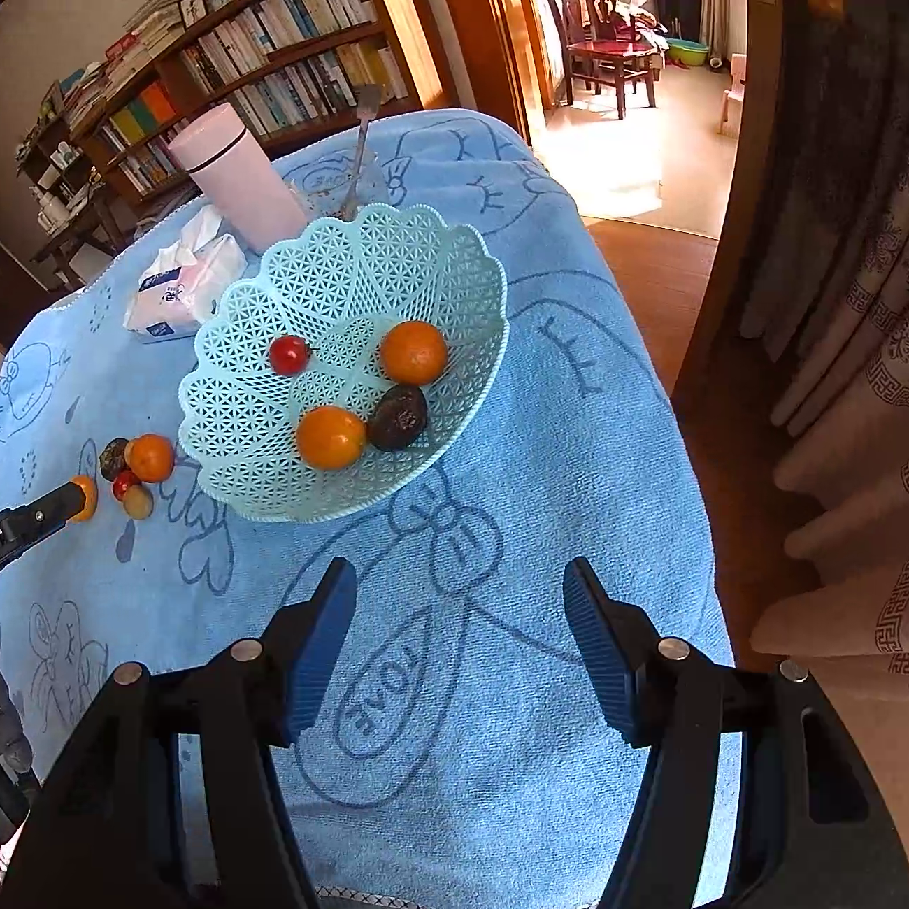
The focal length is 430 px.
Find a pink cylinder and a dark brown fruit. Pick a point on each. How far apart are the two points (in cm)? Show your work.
Pink cylinder: pixel (217, 149), depth ≈ 23.7 cm
Dark brown fruit: pixel (400, 414), depth ≈ 22.0 cm
Difference across the image ≈ 27.6 cm
Depth difference = 23.7 − 22.0 = 1.7 cm
Straight-line distance = √(difference across the image² + depth difference²) = √(27.6² + 1.7²) = 27.7 cm
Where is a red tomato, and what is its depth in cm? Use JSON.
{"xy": [287, 352], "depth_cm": 26.7}
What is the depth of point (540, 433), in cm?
21.2
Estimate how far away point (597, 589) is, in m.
0.097
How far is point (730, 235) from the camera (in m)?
0.447
